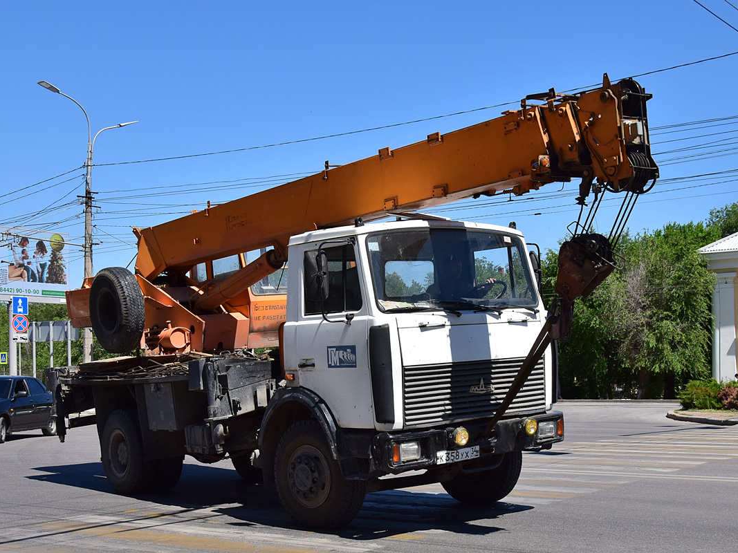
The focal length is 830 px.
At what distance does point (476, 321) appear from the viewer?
25.0 ft

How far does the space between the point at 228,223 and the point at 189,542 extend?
4.45 metres

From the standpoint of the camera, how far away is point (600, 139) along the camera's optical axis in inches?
285

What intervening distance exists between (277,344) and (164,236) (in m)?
2.50

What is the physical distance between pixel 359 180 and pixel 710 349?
36189 mm

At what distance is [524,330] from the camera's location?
8.00 m

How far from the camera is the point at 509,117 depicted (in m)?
7.76

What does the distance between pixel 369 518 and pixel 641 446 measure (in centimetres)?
827

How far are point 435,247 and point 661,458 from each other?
22.6ft

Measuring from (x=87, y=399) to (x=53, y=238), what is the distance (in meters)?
34.5

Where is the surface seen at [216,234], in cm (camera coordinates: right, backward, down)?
(-199, -1087, -55)

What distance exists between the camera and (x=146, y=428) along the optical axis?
403 inches

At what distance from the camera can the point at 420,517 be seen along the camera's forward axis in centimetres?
824

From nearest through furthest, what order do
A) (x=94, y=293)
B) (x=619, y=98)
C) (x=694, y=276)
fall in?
(x=619, y=98) < (x=94, y=293) < (x=694, y=276)

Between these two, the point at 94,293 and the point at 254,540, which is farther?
the point at 94,293

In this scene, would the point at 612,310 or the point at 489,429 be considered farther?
the point at 612,310

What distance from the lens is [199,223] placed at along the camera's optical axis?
11100 mm

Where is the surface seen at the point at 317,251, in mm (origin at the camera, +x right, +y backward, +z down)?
(-490, -7862, -239)

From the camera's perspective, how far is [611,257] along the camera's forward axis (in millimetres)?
7359

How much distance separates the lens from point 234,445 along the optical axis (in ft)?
29.4

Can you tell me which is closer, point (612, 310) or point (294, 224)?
point (294, 224)

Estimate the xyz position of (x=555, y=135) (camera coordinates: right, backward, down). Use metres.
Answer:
(1.68, -7.49, -1.27)

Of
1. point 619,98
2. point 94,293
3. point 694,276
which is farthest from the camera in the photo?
point 694,276
